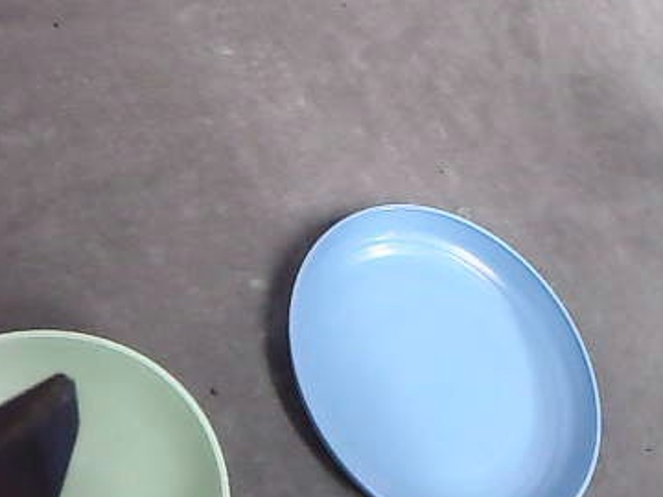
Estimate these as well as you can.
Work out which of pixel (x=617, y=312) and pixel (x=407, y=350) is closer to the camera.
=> Looks like pixel (x=407, y=350).
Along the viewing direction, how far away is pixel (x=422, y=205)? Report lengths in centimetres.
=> Somewhere near 56.4cm.
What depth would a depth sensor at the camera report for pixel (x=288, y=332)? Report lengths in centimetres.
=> The camera is 46.2cm from pixel (x=288, y=332).
